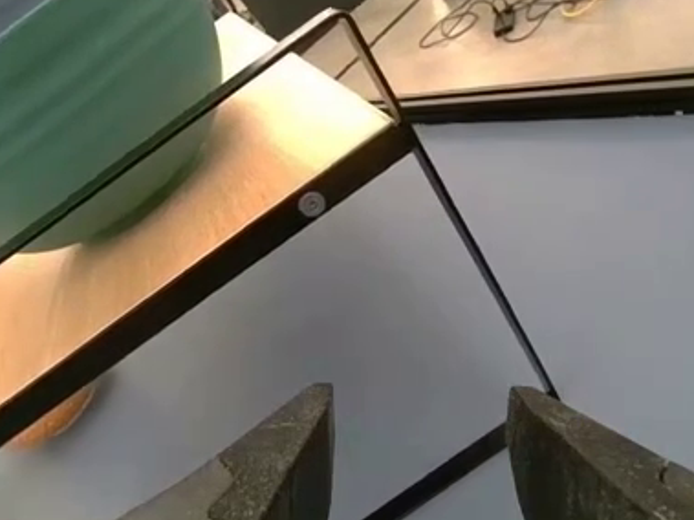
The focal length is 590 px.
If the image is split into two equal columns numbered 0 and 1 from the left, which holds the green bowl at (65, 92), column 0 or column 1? Column 0.
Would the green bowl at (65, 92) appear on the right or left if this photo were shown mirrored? Right.
